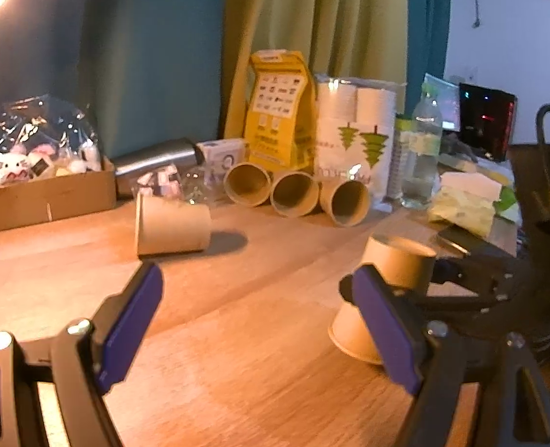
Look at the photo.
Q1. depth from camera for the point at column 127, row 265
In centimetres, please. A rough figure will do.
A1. about 29 cm

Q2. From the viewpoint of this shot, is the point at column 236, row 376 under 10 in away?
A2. yep

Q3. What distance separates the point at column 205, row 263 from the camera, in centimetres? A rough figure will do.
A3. about 32 cm

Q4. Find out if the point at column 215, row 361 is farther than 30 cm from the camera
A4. nope

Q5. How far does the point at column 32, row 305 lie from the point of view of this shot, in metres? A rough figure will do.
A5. about 0.20 m

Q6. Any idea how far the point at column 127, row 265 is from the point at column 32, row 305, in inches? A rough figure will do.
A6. about 5 in

